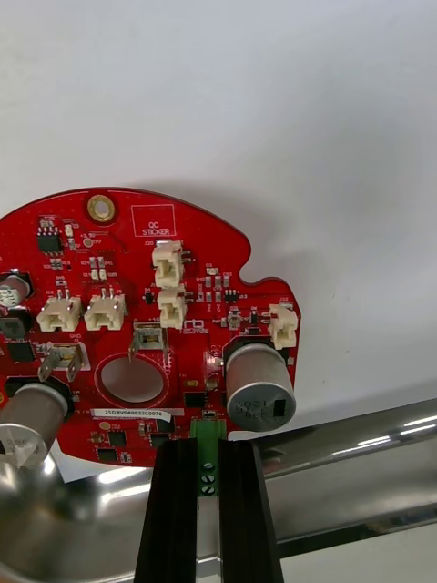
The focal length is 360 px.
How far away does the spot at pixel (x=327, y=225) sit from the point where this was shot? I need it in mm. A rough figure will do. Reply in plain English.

I'd estimate 112 mm.

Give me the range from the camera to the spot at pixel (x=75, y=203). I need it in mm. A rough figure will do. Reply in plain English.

Close to 85 mm.

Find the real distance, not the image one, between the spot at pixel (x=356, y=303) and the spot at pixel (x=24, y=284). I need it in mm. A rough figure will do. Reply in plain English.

I'd say 105 mm.

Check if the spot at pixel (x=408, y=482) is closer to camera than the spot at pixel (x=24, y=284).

No.

